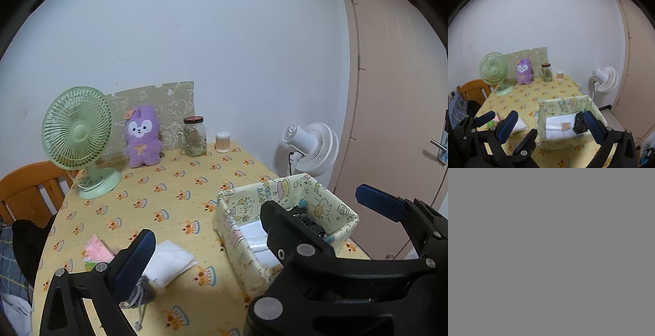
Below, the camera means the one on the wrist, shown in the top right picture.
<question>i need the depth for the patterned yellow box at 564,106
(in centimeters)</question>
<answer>~29.3 cm</answer>
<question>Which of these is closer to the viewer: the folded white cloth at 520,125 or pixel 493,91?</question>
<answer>the folded white cloth at 520,125</answer>
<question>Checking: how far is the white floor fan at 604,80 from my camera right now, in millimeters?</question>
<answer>~612 mm</answer>
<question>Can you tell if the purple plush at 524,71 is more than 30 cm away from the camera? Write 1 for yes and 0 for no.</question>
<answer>1</answer>
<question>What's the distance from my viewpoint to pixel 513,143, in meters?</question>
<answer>~0.221 m</answer>
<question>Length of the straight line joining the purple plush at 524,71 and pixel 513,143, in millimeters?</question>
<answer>~517 mm</answer>
